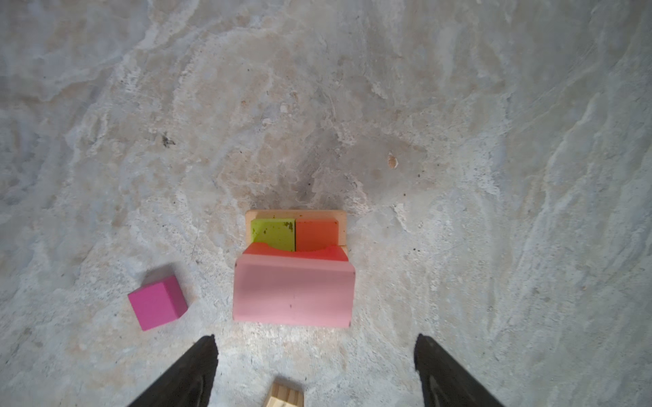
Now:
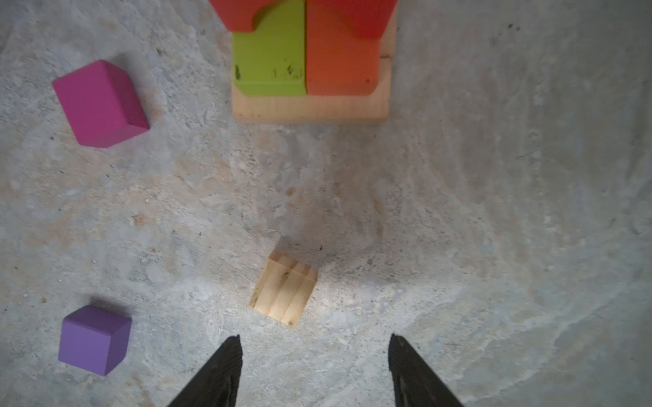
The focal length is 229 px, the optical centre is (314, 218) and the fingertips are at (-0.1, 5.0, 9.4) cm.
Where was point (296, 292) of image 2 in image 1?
out of view
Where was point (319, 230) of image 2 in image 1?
[304, 367]
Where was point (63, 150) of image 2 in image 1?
[123, 322]
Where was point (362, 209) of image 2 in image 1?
[332, 353]
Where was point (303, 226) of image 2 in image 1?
[293, 365]
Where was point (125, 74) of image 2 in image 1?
[173, 277]
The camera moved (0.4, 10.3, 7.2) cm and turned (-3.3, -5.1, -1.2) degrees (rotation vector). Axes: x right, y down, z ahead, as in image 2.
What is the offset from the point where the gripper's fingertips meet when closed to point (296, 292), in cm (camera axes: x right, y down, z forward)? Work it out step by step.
Same point in image 1: out of view, so can't triangulate
Depth by eye: about 12.5 cm
Right of the camera: about -1.0 cm
Down from the camera: about 3.8 cm
From the fingertips = (right, down, depth) - fingertips = (-1.0, 3.8, 12.5) - (-0.1, 5.0, 9.4) = (-0.9, -1.2, 3.1) cm
Would the fingertips close on that exact spot? no
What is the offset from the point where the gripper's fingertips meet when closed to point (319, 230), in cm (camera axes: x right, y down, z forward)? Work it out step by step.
Same point in image 1: (304, 367)
Lens distortion: small, but non-square pixels can throw off triangulation
Depth by eye: about 13.4 cm
Right of the camera = (x - centre x) * depth / focal length = (319 - 314) * 13.4 / 229 = 0.3 cm
Down from the camera = (y - centre y) * depth / focal length = (230 - 218) * 13.4 / 229 = 0.7 cm
From the fingertips = (right, down, depth) - fingertips = (0.3, 0.7, 13.4) - (-0.1, 5.0, 9.4) = (0.4, -4.3, 4.0) cm
Would the fingertips close on that exact spot? no
